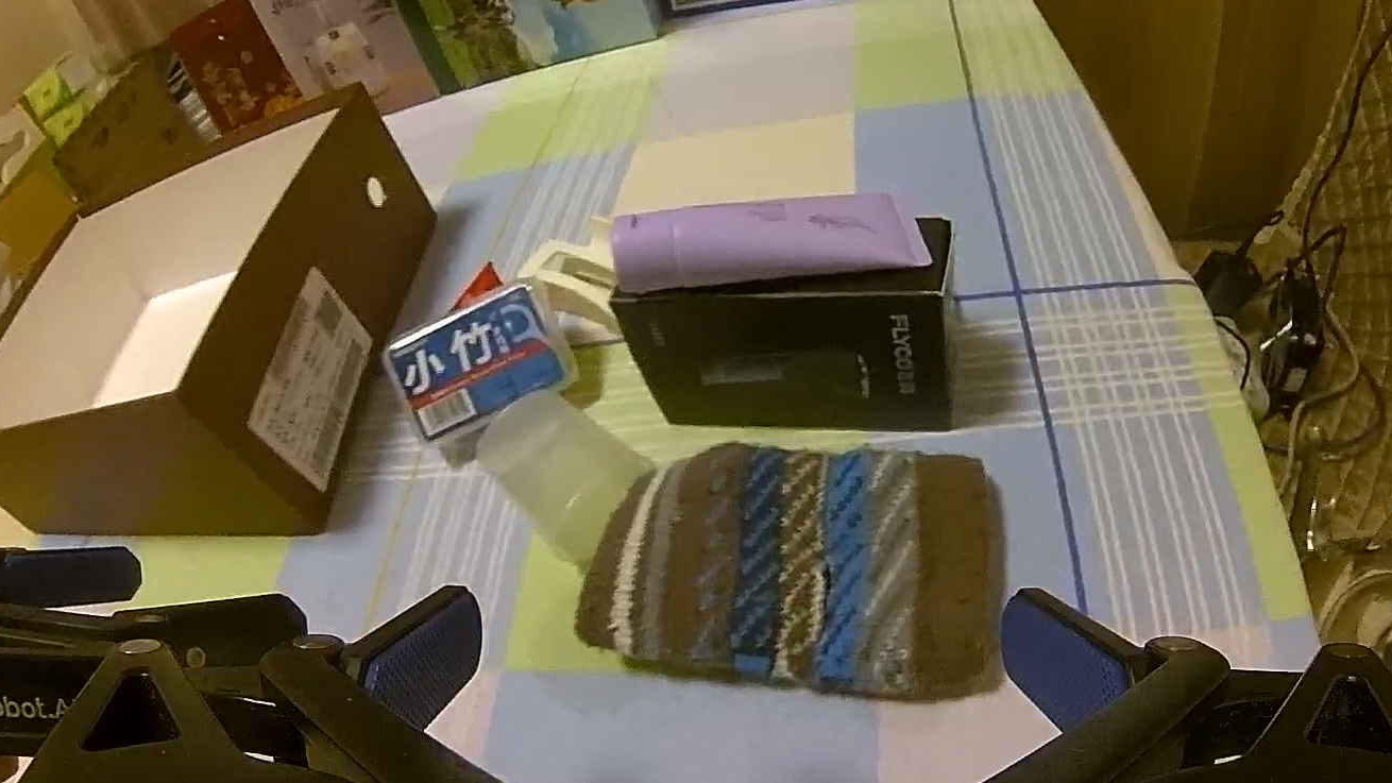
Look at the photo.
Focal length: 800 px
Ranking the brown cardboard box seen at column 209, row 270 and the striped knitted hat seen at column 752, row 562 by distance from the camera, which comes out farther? the brown cardboard box
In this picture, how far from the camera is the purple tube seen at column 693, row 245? approximately 10.9 inches
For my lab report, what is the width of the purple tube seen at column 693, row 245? approximately 1.1 inches
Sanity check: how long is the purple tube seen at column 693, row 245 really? approximately 4.4 inches
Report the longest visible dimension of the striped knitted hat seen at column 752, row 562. approximately 5.7 inches
